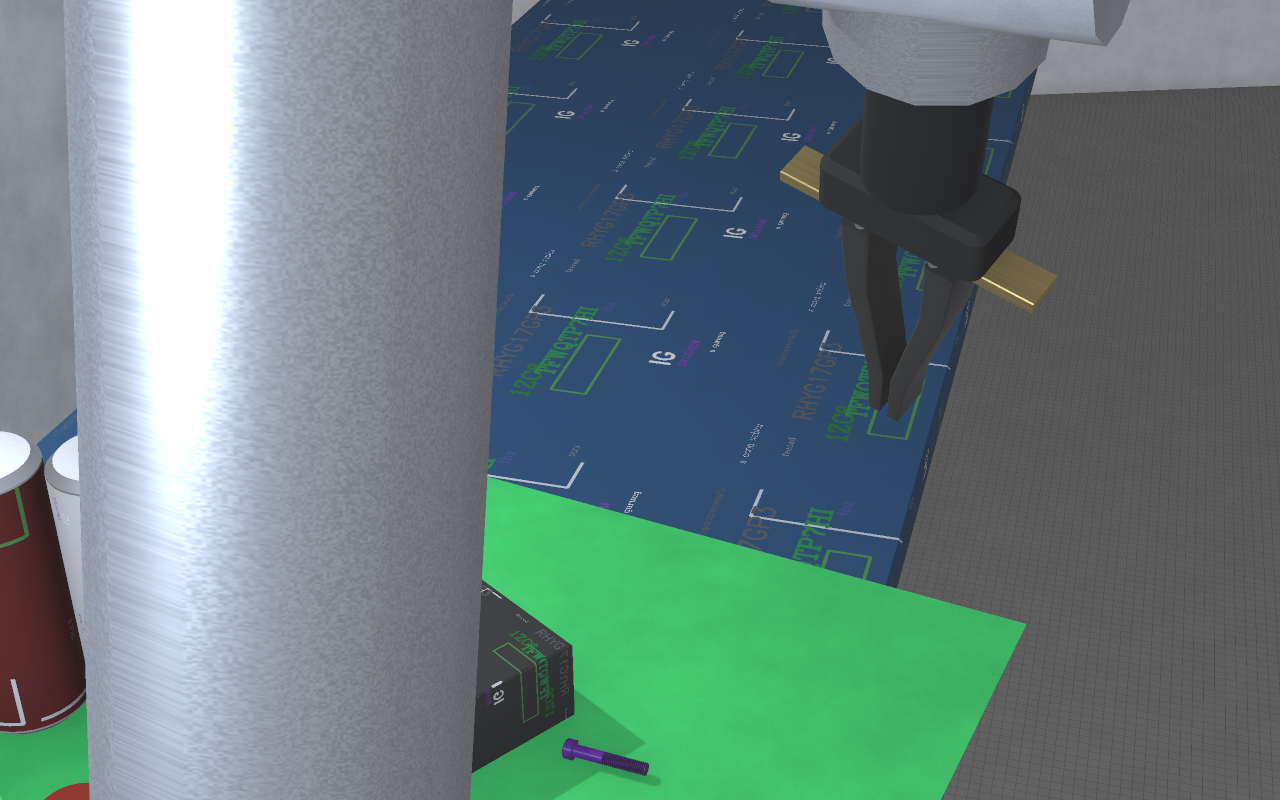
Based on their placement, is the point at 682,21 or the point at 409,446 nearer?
the point at 409,446

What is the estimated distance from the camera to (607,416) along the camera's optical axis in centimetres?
101.8

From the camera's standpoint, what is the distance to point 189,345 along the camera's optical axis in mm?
288

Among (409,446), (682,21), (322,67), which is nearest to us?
(322,67)

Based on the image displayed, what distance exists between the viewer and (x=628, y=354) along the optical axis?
3.557 feet

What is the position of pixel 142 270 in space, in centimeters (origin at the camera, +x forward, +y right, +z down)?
(28.8, -8.4, -2.2)

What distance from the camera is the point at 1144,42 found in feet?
13.39

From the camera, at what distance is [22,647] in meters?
0.75

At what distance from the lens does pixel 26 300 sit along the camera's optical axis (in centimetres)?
127.8

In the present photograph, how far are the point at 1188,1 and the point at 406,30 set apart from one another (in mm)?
4087

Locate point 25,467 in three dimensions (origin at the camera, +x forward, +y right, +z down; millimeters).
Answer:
(723, -261, 29)

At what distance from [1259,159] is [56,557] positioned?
347.1 cm

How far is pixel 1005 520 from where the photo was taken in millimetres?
2551

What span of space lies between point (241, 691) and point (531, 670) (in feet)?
1.47

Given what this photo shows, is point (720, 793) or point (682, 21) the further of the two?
point (682, 21)

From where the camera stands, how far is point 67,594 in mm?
764

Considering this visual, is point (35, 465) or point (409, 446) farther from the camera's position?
point (35, 465)

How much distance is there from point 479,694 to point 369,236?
0.47 meters

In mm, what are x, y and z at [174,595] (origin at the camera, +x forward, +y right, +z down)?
(305, -83, 35)

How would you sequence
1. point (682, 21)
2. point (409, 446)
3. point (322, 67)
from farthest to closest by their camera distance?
1. point (682, 21)
2. point (409, 446)
3. point (322, 67)

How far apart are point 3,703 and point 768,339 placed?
20.83 inches

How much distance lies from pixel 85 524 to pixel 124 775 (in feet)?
0.16

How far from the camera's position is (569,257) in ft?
3.97
